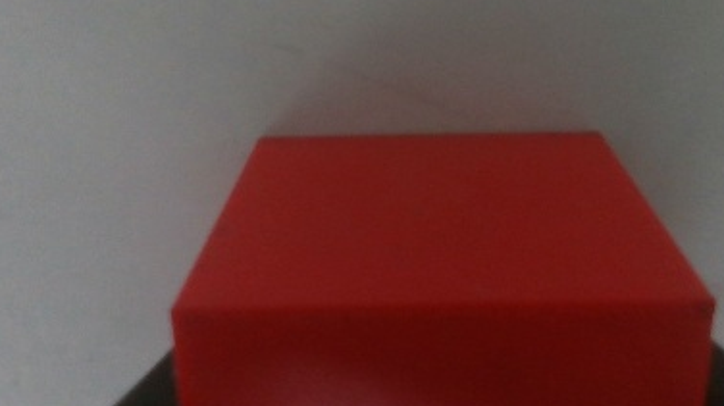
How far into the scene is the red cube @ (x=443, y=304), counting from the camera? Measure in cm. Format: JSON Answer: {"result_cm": 8.1}
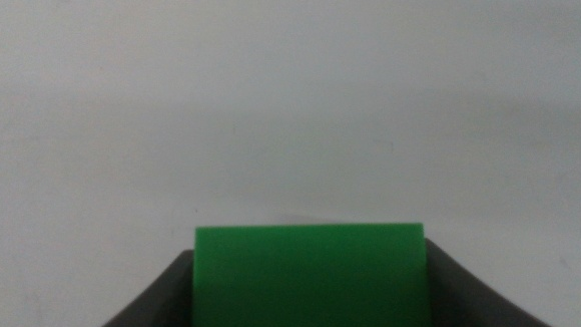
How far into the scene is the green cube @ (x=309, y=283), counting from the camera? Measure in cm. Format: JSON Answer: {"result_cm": 10.1}
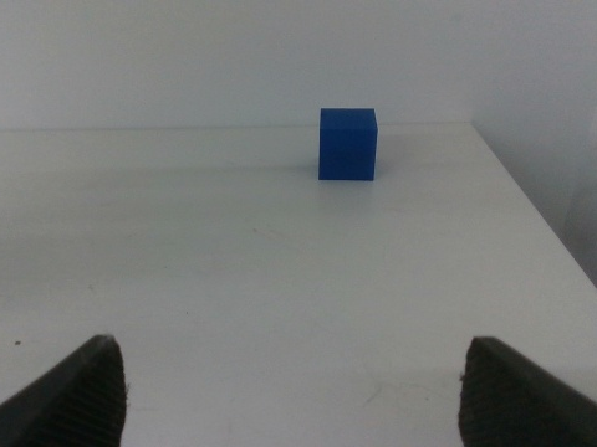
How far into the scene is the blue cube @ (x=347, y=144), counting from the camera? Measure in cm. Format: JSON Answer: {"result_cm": 50.1}
